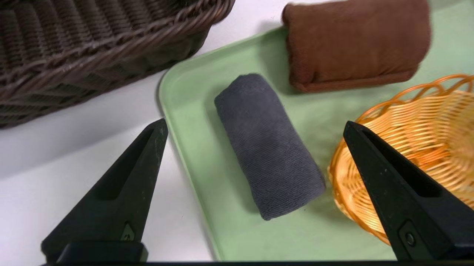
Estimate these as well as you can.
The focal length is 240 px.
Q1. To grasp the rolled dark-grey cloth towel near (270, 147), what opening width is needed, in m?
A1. approximately 0.053 meters

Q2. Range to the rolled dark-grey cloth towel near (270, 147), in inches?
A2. approximately 7.3 inches

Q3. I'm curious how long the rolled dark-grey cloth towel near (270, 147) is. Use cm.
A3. approximately 11.5 centimeters

